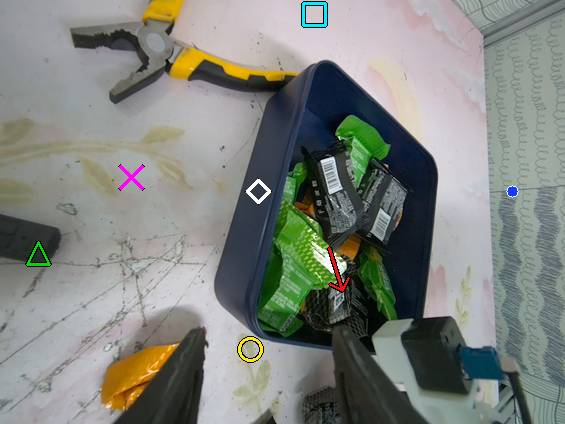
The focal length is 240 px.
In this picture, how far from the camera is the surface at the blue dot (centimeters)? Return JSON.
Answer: {"answer_cm": 55.9}
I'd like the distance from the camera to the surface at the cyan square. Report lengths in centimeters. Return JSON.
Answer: {"answer_cm": 25.0}
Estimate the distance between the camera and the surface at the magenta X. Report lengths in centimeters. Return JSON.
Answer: {"answer_cm": 15.0}
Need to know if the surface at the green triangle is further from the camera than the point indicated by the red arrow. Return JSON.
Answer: {"answer": false}
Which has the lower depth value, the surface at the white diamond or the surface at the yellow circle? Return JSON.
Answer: {"answer": "surface at the white diamond"}
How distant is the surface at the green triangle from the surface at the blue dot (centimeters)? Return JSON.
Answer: {"answer_cm": 77.5}
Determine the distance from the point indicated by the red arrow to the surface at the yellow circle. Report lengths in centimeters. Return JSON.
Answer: {"answer_cm": 8.7}
